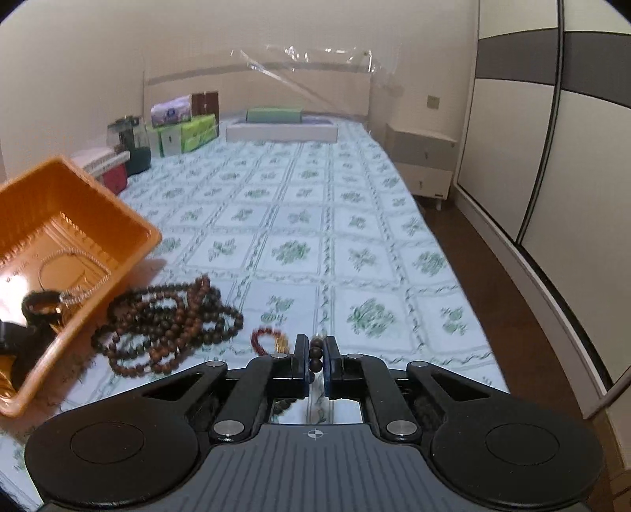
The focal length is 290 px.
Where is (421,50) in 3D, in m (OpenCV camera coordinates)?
(0.708, -1.448, 1.428)

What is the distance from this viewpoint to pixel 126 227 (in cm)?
30.0

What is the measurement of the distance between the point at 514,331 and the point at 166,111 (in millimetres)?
1461

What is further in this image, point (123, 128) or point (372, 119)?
point (372, 119)

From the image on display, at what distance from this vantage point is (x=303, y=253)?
13.95 inches

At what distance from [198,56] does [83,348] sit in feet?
6.76

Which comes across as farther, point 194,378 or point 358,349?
point 358,349

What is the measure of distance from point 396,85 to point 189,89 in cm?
137.7

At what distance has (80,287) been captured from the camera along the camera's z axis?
0.26 metres

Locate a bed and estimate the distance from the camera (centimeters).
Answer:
(316, 244), 37.2 centimeters

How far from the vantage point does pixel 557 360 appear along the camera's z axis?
789 millimetres

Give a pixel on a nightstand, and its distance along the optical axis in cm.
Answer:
(424,158), 158.1 cm

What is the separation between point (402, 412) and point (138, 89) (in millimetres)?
2344

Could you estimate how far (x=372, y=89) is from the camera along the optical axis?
1591 mm

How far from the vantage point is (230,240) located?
373 millimetres

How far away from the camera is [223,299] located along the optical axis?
0.28 meters

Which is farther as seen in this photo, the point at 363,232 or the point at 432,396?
the point at 363,232

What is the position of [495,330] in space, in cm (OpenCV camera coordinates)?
(68.3, 22.2, 93.9)

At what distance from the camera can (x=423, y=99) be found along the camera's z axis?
1.64 meters
